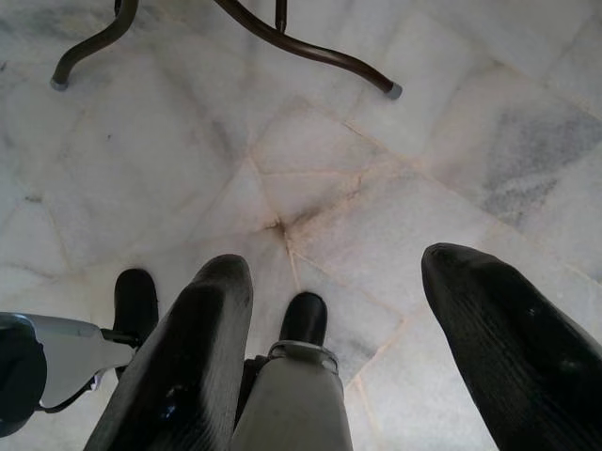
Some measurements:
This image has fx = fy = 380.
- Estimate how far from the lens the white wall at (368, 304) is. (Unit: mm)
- Can't see any white wall.
